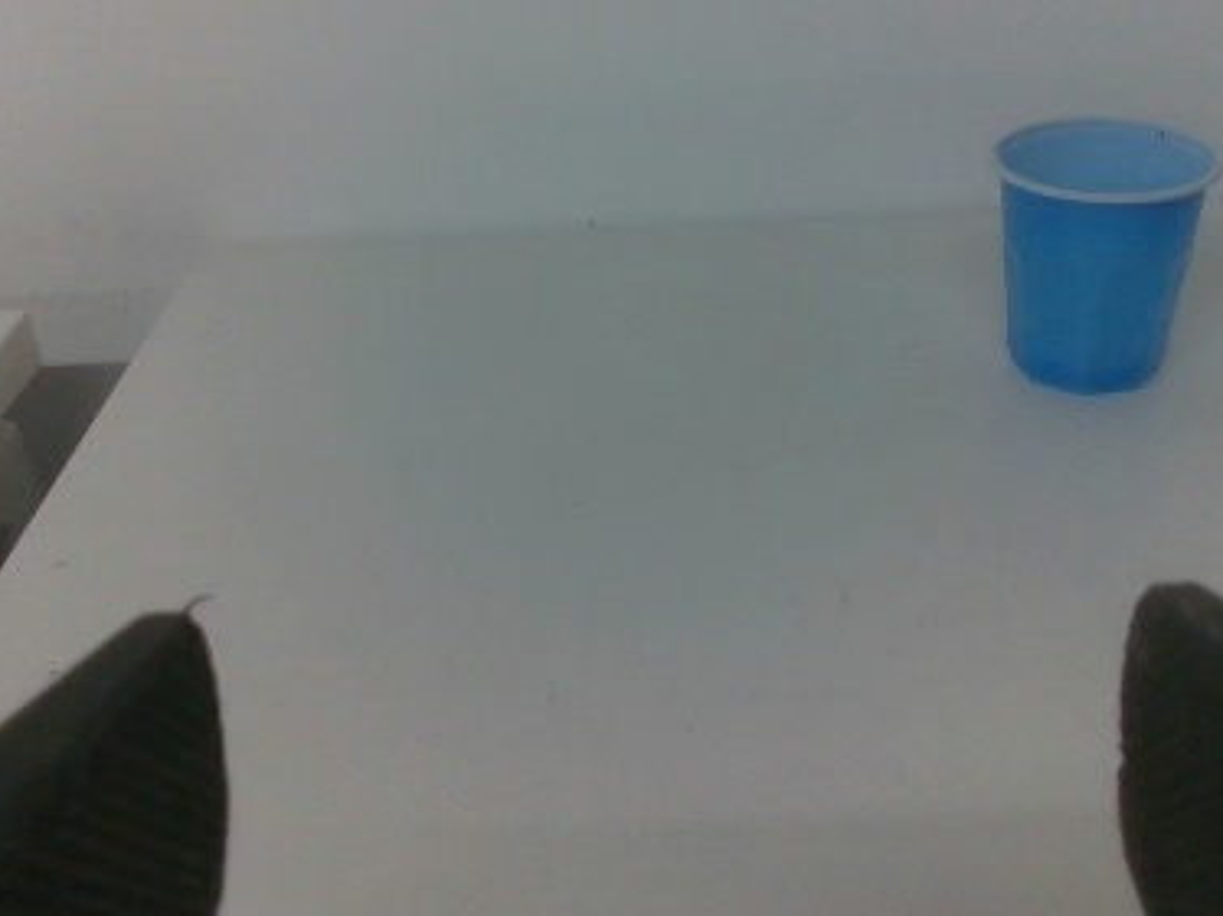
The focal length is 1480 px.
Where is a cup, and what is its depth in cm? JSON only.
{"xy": [1100, 309], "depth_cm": 47.9}
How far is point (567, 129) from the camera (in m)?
0.629
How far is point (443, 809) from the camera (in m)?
0.350
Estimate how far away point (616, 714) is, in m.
0.375
